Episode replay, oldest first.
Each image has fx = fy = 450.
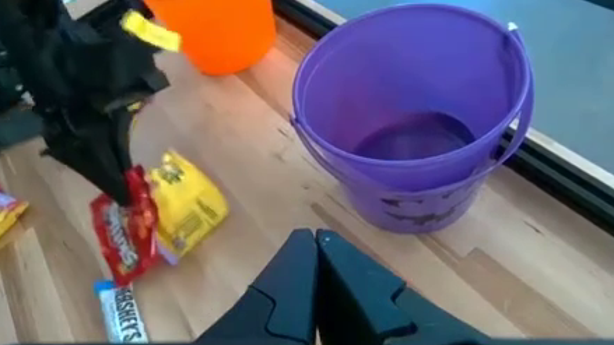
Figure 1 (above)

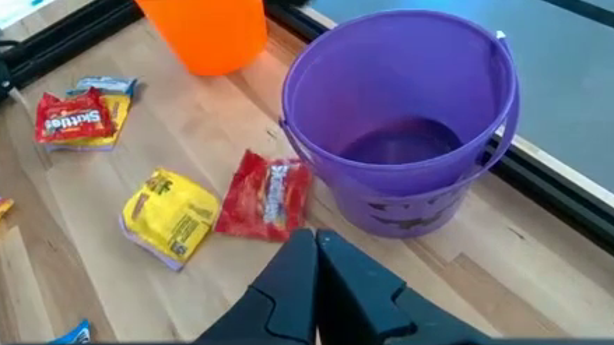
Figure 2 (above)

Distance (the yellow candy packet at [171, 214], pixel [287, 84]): 16.3 centimetres
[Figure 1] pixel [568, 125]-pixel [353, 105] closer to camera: pixel [353, 105]
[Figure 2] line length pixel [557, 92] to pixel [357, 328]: 165.4 centimetres
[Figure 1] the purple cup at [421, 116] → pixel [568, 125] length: 121.2 centimetres
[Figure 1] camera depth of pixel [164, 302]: 36.5 centimetres
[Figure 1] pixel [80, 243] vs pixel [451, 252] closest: pixel [451, 252]
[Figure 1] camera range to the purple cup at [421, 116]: 38.9 centimetres
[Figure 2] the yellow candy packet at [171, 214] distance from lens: 38.7 centimetres
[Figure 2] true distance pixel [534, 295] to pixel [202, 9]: 37.9 centimetres
